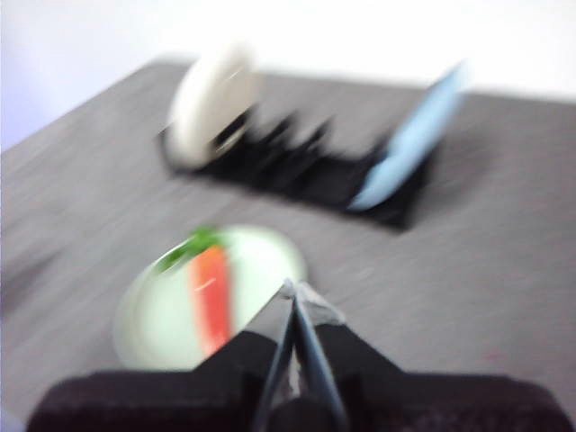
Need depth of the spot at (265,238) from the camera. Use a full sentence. The spot at (265,238) appears at a camera distance of 51.0cm.
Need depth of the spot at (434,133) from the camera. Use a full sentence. The spot at (434,133) appears at a camera distance of 42.5cm.
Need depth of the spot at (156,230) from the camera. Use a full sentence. The spot at (156,230) appears at a camera distance of 58.1cm.
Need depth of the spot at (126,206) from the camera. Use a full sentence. The spot at (126,206) appears at a camera distance of 63.0cm.
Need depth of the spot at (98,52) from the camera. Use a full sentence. The spot at (98,52) appears at a camera distance of 109.2cm.
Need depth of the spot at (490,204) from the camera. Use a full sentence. The spot at (490,204) appears at a camera distance of 53.8cm.
